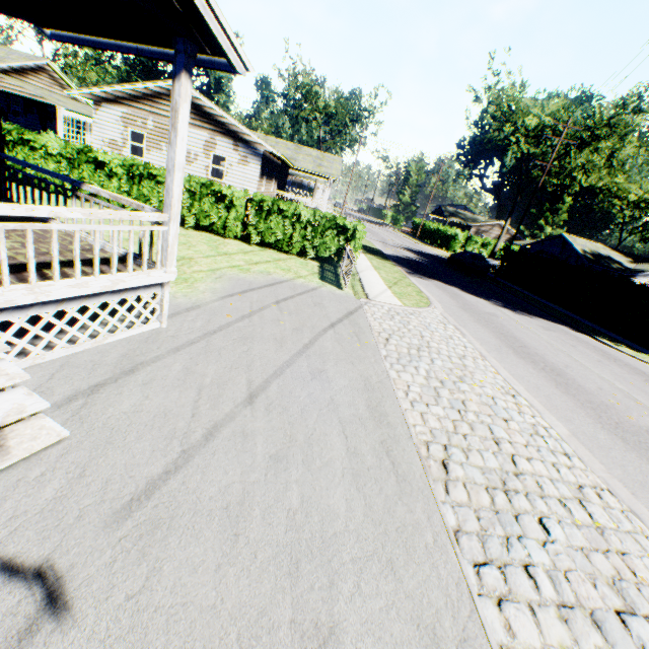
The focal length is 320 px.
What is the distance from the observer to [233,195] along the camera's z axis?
1419 cm

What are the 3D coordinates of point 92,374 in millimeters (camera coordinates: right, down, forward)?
(-3210, 695, 4496)

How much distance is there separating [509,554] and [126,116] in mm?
26121

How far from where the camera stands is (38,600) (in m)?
2.28

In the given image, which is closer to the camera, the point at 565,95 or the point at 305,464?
the point at 305,464

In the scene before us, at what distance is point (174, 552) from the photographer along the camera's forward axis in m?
2.77

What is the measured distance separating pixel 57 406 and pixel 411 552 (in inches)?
170

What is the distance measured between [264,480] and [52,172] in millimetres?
7134

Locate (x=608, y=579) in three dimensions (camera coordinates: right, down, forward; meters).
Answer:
(3.12, 2.80, 3.56)

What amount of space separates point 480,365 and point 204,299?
7227 millimetres

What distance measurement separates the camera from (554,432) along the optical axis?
6285mm

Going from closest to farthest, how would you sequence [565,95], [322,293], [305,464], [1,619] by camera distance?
1. [1,619]
2. [305,464]
3. [322,293]
4. [565,95]

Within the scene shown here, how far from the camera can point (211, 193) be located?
547 inches

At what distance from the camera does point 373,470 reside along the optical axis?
423 centimetres

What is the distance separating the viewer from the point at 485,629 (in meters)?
2.84

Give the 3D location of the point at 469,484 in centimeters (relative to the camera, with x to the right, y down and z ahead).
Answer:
(196, 217, 441)

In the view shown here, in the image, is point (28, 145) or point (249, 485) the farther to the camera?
point (28, 145)

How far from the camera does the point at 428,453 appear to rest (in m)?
4.79

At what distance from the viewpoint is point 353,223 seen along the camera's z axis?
14.7m

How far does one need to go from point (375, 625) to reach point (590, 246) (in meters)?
45.3

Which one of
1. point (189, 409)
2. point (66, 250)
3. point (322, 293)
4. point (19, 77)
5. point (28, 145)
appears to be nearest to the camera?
point (189, 409)

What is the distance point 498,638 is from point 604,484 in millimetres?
3831

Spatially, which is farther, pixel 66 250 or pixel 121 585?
pixel 66 250
